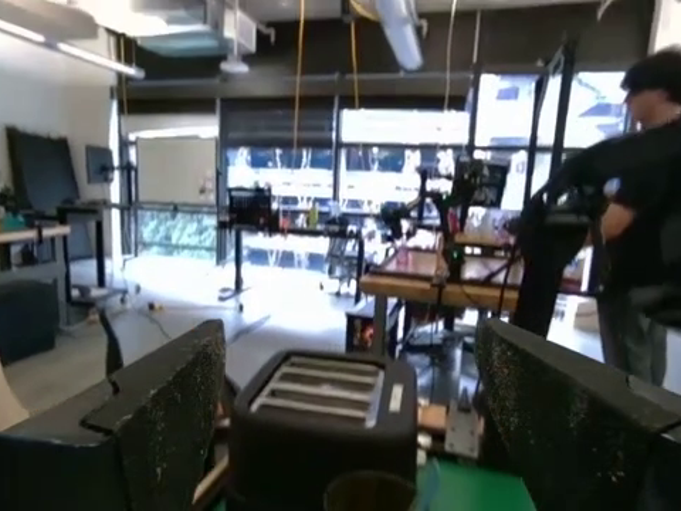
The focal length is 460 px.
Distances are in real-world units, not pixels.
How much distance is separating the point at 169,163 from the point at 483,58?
3.359 meters

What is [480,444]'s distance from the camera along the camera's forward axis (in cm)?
77.6

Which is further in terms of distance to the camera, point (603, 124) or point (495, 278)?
point (603, 124)

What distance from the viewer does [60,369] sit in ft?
9.203

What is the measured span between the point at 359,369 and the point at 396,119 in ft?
14.254

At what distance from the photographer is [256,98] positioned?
4.831 m

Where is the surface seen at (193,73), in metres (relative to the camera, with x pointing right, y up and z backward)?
(-1.588, 1.964, -4.852)

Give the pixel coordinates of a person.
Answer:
[646, 213]

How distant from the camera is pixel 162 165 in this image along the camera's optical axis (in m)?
4.880

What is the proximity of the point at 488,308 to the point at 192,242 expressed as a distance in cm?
356.4

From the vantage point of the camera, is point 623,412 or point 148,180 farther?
point 148,180

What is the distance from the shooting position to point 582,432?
0.072 meters

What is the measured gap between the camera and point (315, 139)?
4.822 m

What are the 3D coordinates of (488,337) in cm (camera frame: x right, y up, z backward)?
(3.2, -1.8, -10.1)

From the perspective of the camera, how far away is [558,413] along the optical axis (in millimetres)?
77

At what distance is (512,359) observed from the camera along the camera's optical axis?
9.0 centimetres

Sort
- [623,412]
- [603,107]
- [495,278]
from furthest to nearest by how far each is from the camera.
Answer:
[603,107], [495,278], [623,412]

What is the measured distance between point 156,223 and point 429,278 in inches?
140.23
